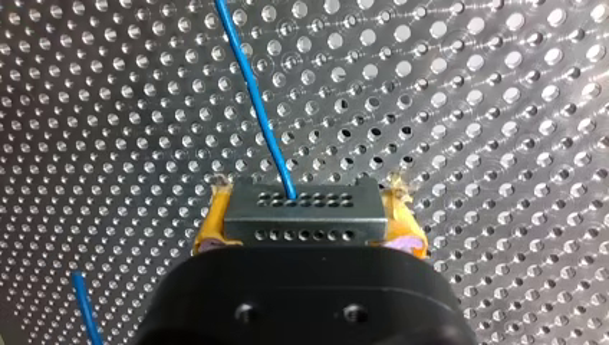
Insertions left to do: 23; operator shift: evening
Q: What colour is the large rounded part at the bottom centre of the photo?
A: Black
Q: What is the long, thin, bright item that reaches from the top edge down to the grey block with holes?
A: It looks like a thin cable or rod.
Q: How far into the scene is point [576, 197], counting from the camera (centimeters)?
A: 26.3 centimeters
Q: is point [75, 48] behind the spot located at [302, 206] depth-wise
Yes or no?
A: yes
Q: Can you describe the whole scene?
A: A black gripper with a grey metal block full of holes at its tip is seen over a shiny metal surface covered in rows of holes. One thin blue cable or rod meets the metal block, and another blue piece shows at the lower left. Yellow-orange material sits on both sides of the block.
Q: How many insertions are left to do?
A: 23 insertions
